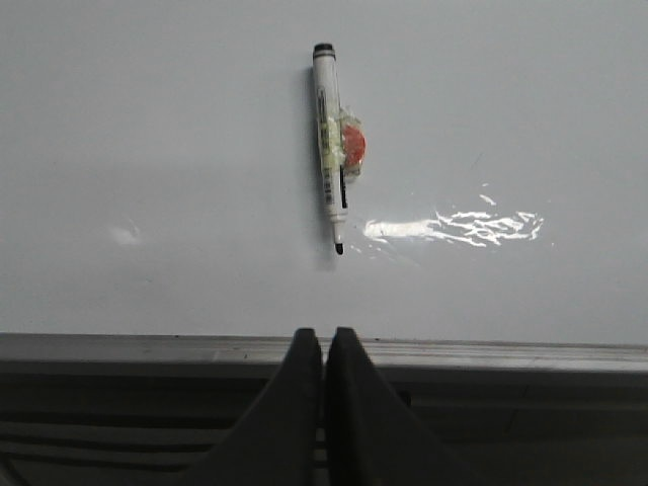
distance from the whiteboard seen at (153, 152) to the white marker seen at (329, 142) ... 12 centimetres
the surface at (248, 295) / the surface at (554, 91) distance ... 25 centimetres
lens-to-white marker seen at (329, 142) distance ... 31 centimetres
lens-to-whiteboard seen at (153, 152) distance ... 34 centimetres
